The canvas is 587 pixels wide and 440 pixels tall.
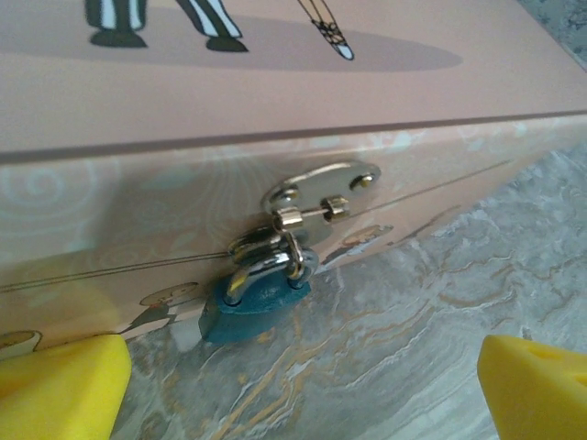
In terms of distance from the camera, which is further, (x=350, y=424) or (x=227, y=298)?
(x=350, y=424)

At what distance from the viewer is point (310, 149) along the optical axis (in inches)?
2.17

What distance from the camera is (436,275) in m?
0.166

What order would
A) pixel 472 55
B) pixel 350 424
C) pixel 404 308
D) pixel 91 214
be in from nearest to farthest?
pixel 91 214 < pixel 472 55 < pixel 350 424 < pixel 404 308

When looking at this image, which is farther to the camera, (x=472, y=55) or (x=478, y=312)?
(x=478, y=312)

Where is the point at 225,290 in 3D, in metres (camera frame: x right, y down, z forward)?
(-0.017, 0.017, 0.086)

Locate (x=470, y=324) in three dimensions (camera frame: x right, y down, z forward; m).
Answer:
(0.077, 0.046, 0.159)

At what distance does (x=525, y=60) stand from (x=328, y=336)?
111 millimetres

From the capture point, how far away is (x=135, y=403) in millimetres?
98

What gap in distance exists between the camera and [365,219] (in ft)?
0.320

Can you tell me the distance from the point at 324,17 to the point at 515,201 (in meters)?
0.204

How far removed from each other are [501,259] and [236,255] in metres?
0.169

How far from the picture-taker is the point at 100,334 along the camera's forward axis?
8.8 cm

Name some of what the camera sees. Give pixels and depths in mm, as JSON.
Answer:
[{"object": "padlock", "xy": [251, 308], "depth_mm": 87}, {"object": "pink tin", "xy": [274, 100], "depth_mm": 55}, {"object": "hasp", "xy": [320, 189], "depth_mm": 66}]

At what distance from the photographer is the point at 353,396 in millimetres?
122

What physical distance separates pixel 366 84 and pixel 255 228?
0.114 ft

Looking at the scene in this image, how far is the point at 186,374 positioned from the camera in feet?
0.348

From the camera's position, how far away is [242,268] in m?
0.076
